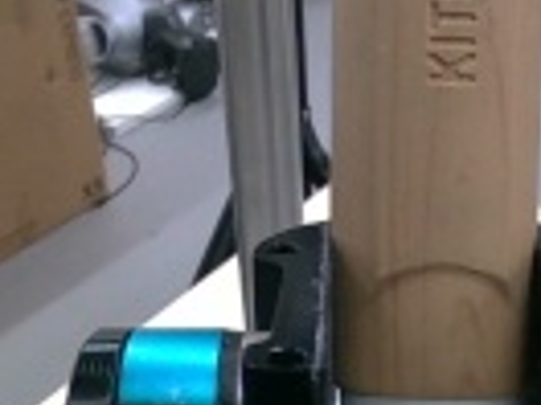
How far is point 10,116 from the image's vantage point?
5.945ft

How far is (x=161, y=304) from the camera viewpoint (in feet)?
5.655

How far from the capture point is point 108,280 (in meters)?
1.812

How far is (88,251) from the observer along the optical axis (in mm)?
1912

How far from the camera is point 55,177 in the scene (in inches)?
76.60

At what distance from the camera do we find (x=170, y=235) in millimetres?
1956

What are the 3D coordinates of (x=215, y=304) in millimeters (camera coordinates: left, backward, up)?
(39, -650, -75)

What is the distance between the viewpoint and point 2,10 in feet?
5.704

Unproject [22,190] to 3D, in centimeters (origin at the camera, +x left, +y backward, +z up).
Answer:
(50.5, -188.0, 2.3)

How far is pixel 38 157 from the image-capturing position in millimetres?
1895

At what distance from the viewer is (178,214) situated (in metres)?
2.041
